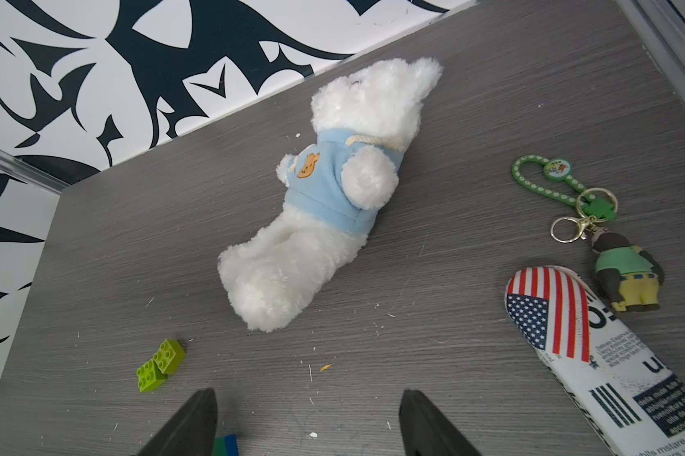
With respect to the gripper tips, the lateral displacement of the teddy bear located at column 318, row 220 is 3 mm right.
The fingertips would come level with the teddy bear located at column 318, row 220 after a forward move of 197 mm.
